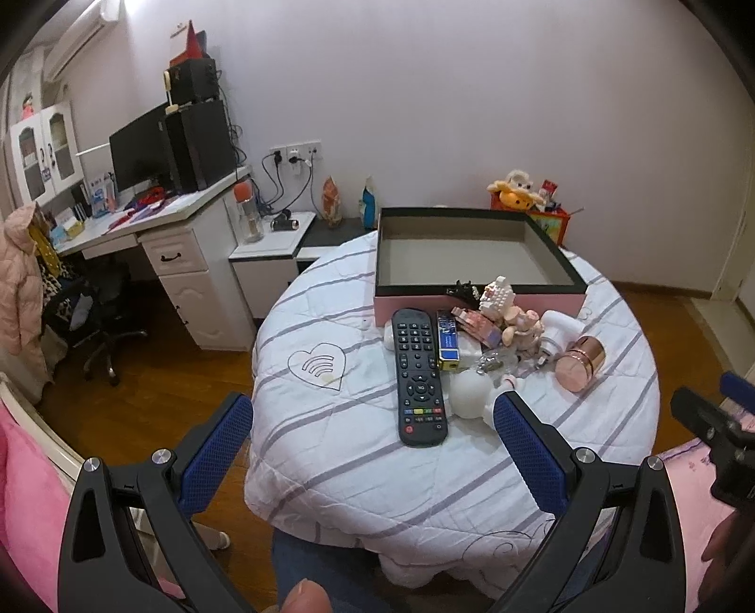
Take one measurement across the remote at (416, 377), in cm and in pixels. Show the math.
True span ≈ 4.3 cm
Endpoints: (396, 379), (440, 376)
Span in pixels = √((440 - 396)² + (379 - 376)²) = 44 px
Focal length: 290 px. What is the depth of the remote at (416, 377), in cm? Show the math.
Depth = focal length · true span / span in pixels = 290 · 4.3 / 44 = 28.3 cm
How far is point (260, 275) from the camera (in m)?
1.16
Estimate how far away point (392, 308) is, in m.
0.34
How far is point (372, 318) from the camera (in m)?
0.37
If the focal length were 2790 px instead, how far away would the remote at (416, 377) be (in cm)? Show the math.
Depth = focal length · true span / span in pixels = 2790 · 4.3 / 44 = 272.7 cm
